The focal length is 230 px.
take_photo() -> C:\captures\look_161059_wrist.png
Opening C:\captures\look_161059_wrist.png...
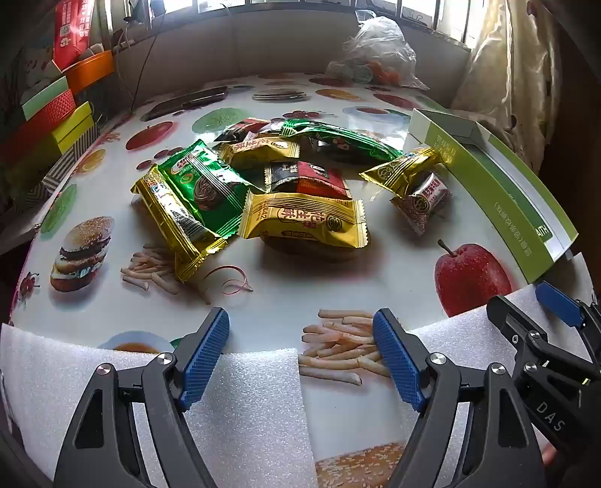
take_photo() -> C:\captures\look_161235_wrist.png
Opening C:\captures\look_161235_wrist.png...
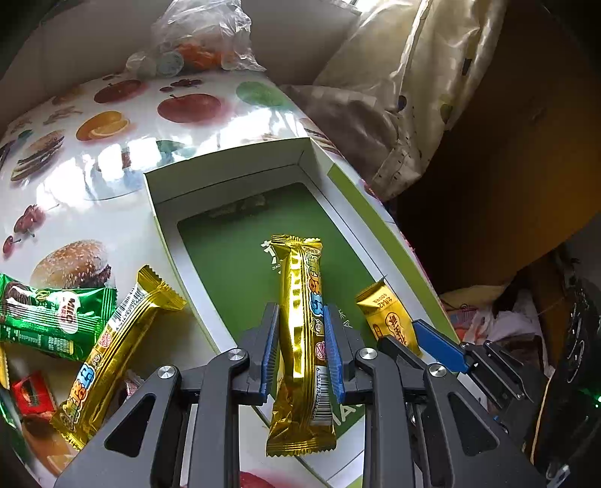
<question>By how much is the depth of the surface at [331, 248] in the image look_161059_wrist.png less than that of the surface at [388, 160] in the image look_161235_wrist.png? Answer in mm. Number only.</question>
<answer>354</answer>
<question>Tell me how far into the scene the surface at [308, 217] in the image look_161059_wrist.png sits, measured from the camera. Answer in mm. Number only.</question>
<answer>137</answer>
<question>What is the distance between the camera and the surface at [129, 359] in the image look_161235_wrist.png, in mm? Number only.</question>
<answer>88</answer>
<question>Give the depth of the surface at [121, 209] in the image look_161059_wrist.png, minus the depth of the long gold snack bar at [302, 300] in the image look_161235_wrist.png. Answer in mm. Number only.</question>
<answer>53</answer>
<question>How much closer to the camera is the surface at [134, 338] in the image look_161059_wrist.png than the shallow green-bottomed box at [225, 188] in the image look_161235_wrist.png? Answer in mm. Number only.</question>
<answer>67</answer>
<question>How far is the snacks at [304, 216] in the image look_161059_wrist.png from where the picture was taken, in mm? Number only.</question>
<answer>138</answer>
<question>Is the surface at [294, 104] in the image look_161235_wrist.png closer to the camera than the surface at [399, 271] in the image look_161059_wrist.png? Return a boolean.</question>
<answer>False</answer>
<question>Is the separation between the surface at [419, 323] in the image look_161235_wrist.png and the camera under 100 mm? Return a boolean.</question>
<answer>False</answer>
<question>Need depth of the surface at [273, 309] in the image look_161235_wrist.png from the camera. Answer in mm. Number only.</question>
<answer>112</answer>
